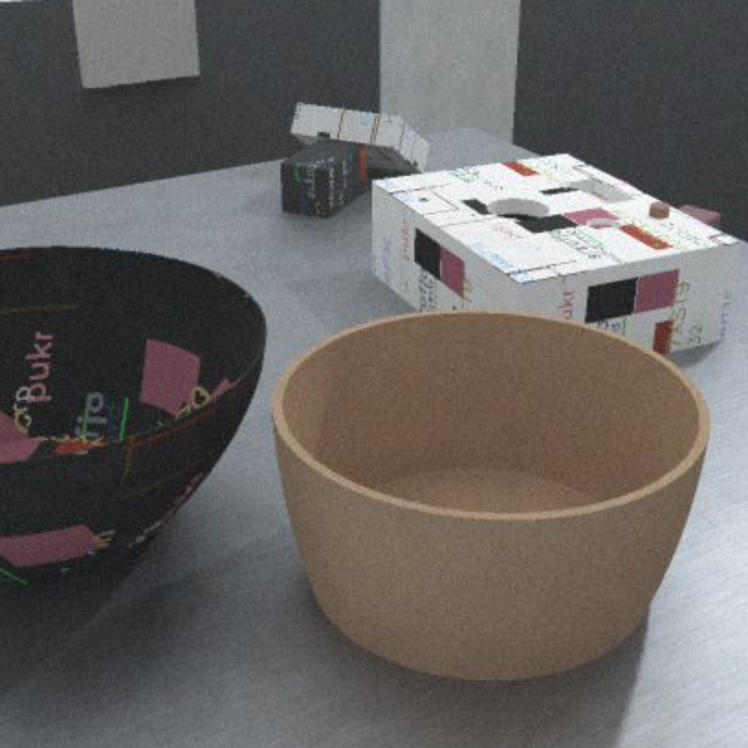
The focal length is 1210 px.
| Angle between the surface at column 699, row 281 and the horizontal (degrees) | 90 degrees |
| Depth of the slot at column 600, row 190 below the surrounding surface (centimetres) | 1.0 cm |
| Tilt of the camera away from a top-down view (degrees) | 63 degrees |
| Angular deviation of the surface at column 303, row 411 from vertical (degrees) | 5 degrees |
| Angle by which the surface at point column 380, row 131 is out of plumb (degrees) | 32 degrees |
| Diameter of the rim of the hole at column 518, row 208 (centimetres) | 4.3 cm |
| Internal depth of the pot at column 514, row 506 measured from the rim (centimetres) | 8.5 cm |
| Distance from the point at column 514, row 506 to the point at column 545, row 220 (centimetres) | 25.7 cm |
